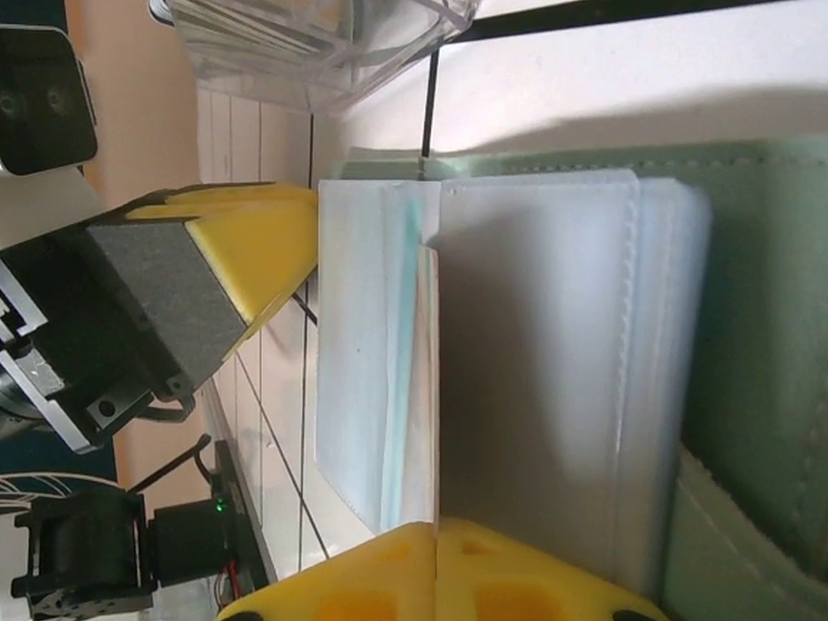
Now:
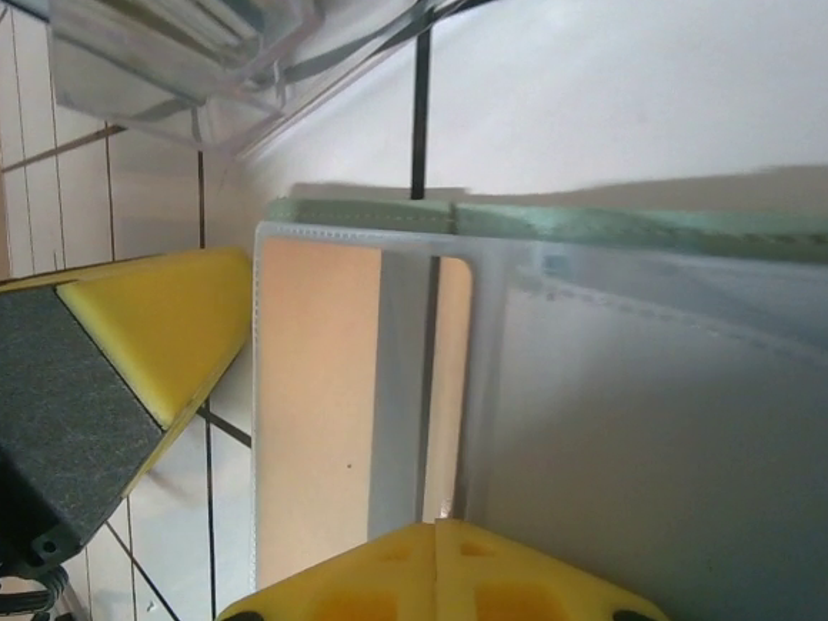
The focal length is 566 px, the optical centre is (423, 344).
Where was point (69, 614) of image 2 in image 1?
[224, 441]
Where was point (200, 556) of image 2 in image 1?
[298, 413]
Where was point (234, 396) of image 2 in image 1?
[321, 298]
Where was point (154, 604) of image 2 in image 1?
[271, 443]
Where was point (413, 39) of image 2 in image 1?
[428, 55]
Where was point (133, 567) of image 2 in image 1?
[261, 414]
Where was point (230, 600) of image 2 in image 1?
[312, 446]
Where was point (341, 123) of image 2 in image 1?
[386, 108]
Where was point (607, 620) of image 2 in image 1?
on the gripper
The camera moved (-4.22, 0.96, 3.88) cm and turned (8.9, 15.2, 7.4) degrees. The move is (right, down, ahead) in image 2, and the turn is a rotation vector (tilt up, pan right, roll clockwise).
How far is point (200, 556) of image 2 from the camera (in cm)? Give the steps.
Same point in image 1: (298, 413)
Lens distortion: small
With the camera's turn undone = (298, 413) rotated by (-8.9, -15.2, -7.4) degrees = (137, 546)
Shift in x = 137 - 200 = -63 px
Pixels from centre = 137 - 423 = -286 px
Depth = (focal length · move right - pixels from centre · move ahead) / shift = (566 · (-4.22) - (-286) · 3.88) / (-63) = (-2388.52 - (-1109.68)) / (-63) = -1278.84 / (-63) = 20.3 cm
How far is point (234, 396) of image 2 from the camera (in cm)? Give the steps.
Same point in image 1: (321, 298)
Lens distortion: small
With the camera's turn undone = (321, 298) rotated by (-8.9, -15.2, -7.4) degrees = (154, 411)
Shift in x = 154 - 234 = -80 px
Pixels from centre = 154 - 423 = -269 px
Depth = (focal length · move right - pixels from centre · move ahead) / shift = (566 · (-4.22) - (-269) · 3.88) / (-80) = (-2388.52 - (-1043.72)) / (-80) = -1344.8 / (-80) = 16.8 cm
